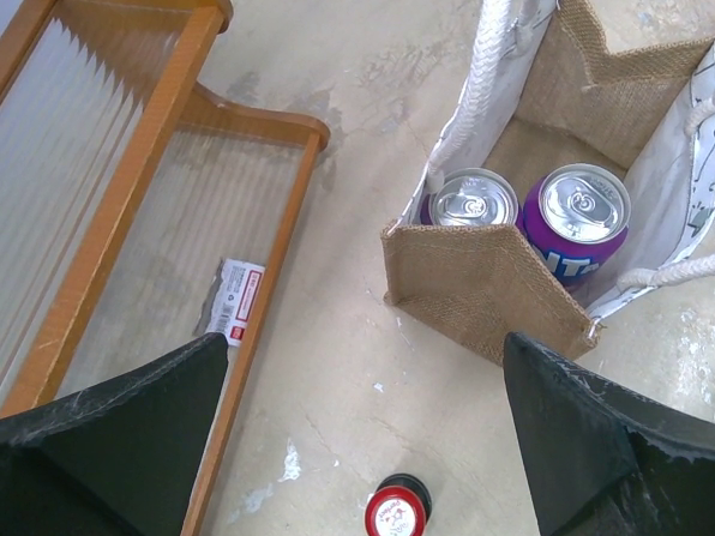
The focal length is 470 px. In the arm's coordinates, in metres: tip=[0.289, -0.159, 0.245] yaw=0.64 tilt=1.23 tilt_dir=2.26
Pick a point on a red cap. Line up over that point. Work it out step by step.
Red cap: at (397, 516)
Where the gripper would land: (413, 411)
Error right in the picture: about -0.006 m
Error up in the picture: about -0.065 m
Picture right, in the arm's axes = (cos(yaw), sin(yaw)) = (cos(0.64), sin(0.64)) = (0.802, 0.597)
Picture up, in the arm's axes = (-sin(yaw), cos(yaw)) = (-0.597, 0.802)
Move = error right * picture right + error up * picture up = -0.006 * (0.802, 0.597) + (-0.065) * (-0.597, 0.802) = (0.034, -0.056) m
Target = tip + move = (0.289, -0.159) + (0.034, -0.056) = (0.323, -0.215) m
Length of the move = sqrt(0.034^2 + (-0.056)^2) = 0.066 m
Lined up before the move (within 0.02 m)? 0.066 >= 0.02, so no
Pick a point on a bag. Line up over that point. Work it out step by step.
Bag: at (480, 285)
Where the gripper would land: (413, 411)
Error right in the picture: about 0.051 m
Error up in the picture: about 0.070 m
Picture right, in the arm's axes = (cos(yaw), sin(yaw)) = (cos(0.64), sin(0.64)) = (0.802, 0.597)
Picture up, in the arm's axes = (-sin(yaw), cos(yaw)) = (-0.597, 0.802)
Move = error right * picture right + error up * picture up = 0.051 * (0.802, 0.597) + 0.070 * (-0.597, 0.802) = (-0.001, 0.087) m
Target = tip + move = (0.289, -0.159) + (-0.001, 0.087) = (0.288, -0.072) m
Length of the move = sqrt((-0.001)^2 + 0.087^2) = 0.087 m
Lined up before the move (within 0.02 m)? 0.087 >= 0.02, so no
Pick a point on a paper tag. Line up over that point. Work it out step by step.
Paper tag: at (234, 300)
Where the gripper would land: (413, 411)
Error right in the picture: about -0.142 m
Error up in the picture: about 0.086 m
Picture right, in the arm's axes = (cos(yaw), sin(yaw)) = (cos(0.64), sin(0.64)) = (0.802, 0.597)
Picture up, in the arm's axes = (-sin(yaw), cos(yaw)) = (-0.597, 0.802)
Move = error right * picture right + error up * picture up = -0.142 * (0.802, 0.597) + 0.086 * (-0.597, 0.802) = (-0.165, -0.016) m
Target = tip + move = (0.289, -0.159) + (-0.165, -0.016) = (0.124, -0.175) m
Length of the move = sqrt((-0.165)^2 + (-0.016)^2) = 0.166 m
Lined up before the move (within 0.02 m)? 0.166 >= 0.02, so no
